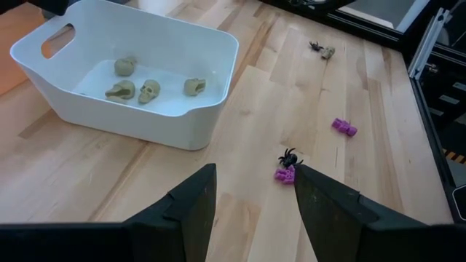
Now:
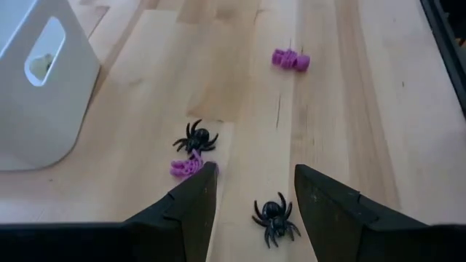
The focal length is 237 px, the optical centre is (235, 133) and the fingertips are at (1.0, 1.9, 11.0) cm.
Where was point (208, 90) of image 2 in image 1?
[293, 131]
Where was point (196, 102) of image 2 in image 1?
[286, 137]
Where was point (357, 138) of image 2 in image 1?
[382, 185]
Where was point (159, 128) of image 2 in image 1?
[263, 146]
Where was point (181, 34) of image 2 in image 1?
[273, 90]
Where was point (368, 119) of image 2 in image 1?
[389, 176]
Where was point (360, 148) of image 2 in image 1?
[384, 191]
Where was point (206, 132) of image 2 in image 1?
[295, 157]
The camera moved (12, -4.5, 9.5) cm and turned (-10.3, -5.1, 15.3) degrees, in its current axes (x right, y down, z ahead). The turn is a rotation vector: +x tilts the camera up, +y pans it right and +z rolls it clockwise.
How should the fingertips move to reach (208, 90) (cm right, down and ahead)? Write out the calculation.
Same point in image 1: (293, 131)
Lens distortion: small
Corrected for the turn = (293, 131) rotated by (10.3, 5.1, -15.3) degrees = (309, 69)
Disparity in x = 309 - 208 = 101 px
Pixels from centre = 309 - 235 = 74 px
Depth = (focal length * move right - pixels from centre * move ahead) / disparity = (237 * 12 - 74 * 9.5) / 101 = (2844 - 703) / 101 = 2141 / 101 = 21.2 cm
Right of the camera = (x - centre x) * depth / focal length = (208 - 235) * 21.2 / 237 = -2.4 cm
Down from the camera = (y - centre y) * depth / focal length = (90 - 133) * 21.2 / 237 = -3.8 cm
Offset = (right, down, depth) - fingertips = (-2.4, -3.8, 21.2) - (1.0, 1.9, 11.0) = (-3.4, -5.7, 10.2) cm
Between the fingers? no
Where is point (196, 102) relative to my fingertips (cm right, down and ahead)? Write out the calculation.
Same point in image 1: (286, 137)
Lens distortion: small
Corrected for the turn = (286, 137) rotated by (10.3, 5.1, -15.3) degrees = (303, 77)
Disparity in x = 303 - 196 = 107 px
Pixels from centre = 303 - 235 = 68 px
Depth = (focal length * move right - pixels from centre * move ahead) / disparity = (237 * 12 - 68 * 9.5) / 107 = (2844 - 646) / 107 = 2198 / 107 = 20.5 cm
Right of the camera = (x - centre x) * depth / focal length = (196 - 235) * 20.5 / 237 = -3.4 cm
Down from the camera = (y - centre y) * depth / focal length = (102 - 133) * 20.5 / 237 = -2.7 cm
Offset = (right, down, depth) - fingertips = (-3.4, -2.7, 20.5) - (1.0, 1.9, 11.0) = (-4.4, -4.6, 9.5) cm
Between the fingers? no
